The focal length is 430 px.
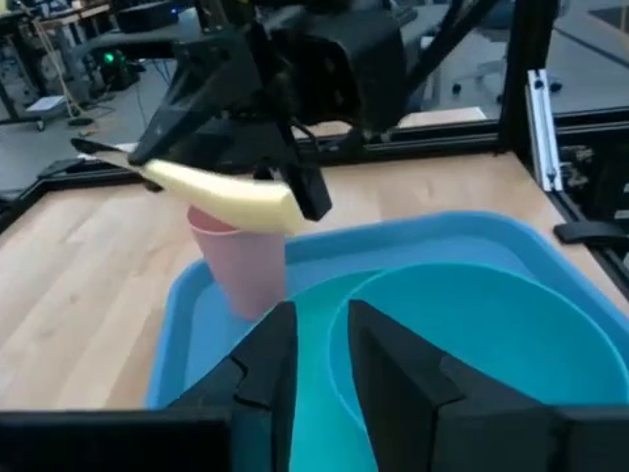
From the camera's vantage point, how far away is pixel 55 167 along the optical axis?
719 mm

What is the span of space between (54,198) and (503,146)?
2.231 feet

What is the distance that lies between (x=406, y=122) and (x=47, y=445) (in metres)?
0.71

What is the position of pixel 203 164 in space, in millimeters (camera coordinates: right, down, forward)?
(-60, -39, 226)

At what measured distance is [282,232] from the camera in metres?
0.15

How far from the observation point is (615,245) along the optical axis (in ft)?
1.39

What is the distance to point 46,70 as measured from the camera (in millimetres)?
4304

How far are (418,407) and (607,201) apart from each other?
68.2 centimetres

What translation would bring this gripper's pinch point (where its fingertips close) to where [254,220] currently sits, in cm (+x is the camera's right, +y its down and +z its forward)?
(-2.2, -2.6, 3.9)

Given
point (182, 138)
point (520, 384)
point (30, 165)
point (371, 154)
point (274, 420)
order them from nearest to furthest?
point (274, 420)
point (182, 138)
point (520, 384)
point (371, 154)
point (30, 165)

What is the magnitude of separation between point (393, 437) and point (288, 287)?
1.122 feet

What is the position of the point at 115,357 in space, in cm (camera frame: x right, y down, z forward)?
(-17.8, 10.9, 36.4)

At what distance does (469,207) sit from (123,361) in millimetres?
398

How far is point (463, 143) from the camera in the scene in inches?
23.75

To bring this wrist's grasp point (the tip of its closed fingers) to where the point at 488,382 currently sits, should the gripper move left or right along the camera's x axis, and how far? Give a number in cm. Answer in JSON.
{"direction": "right", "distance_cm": 2.6}

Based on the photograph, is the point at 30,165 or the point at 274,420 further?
the point at 30,165

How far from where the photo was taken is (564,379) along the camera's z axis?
244 mm

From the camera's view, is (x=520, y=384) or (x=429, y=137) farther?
(x=429, y=137)

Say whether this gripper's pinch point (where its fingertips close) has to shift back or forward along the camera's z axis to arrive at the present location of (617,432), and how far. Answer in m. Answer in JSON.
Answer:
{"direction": "back", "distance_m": 0.072}

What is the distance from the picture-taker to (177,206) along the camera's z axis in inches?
23.05

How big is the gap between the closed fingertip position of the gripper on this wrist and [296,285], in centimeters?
30.8

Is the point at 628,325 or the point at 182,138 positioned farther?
the point at 628,325

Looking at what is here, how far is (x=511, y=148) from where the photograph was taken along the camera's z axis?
592 millimetres

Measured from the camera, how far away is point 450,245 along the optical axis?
1.460ft

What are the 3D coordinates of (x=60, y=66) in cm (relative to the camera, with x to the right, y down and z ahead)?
(-268.9, -180.5, 427.8)

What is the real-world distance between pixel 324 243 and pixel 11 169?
368.9cm

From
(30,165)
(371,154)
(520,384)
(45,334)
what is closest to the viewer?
(520,384)
